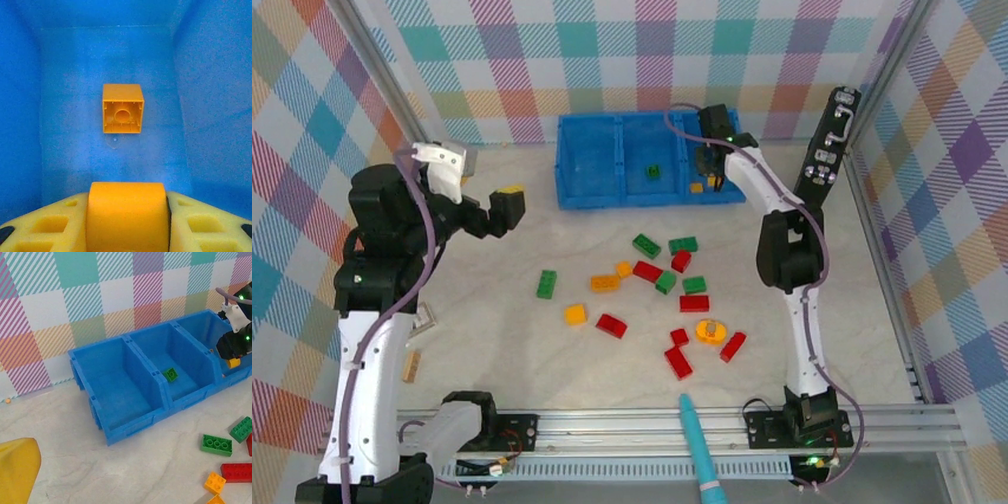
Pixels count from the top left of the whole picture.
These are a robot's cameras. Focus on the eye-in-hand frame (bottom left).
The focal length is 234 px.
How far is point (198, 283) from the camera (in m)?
0.700
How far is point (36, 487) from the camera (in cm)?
44.4
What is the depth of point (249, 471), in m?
0.460
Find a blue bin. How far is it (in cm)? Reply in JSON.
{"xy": [139, 424], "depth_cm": 50.1}
